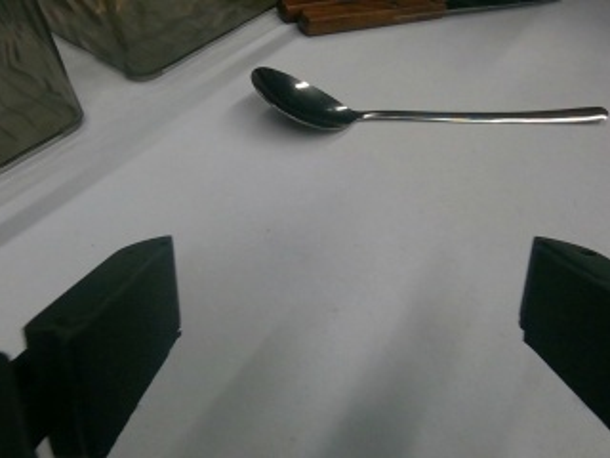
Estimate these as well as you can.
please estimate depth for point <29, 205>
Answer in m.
0.157 metres.
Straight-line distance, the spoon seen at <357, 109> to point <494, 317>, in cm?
11.7 centimetres.
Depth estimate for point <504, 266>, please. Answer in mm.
157 millimetres.
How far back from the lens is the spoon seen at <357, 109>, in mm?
205 millimetres.
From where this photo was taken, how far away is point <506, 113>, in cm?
21.2 centimetres.
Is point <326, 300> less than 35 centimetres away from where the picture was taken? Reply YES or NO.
YES.
